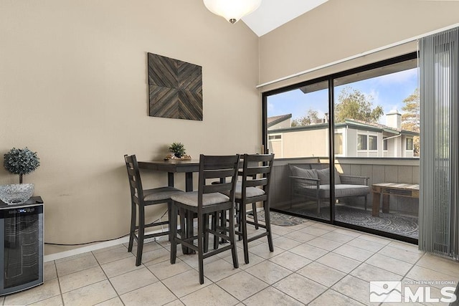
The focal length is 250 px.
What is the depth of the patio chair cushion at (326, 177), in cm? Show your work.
Endpoints: (317, 176), (339, 176)
Real size ≈ 31.4 cm
Size in pixels = 339 − 317 = 22 px
Depth = focal length × real size ÷ size in pixels = 250 × 31.4 ÷ 22 = 356.8 cm
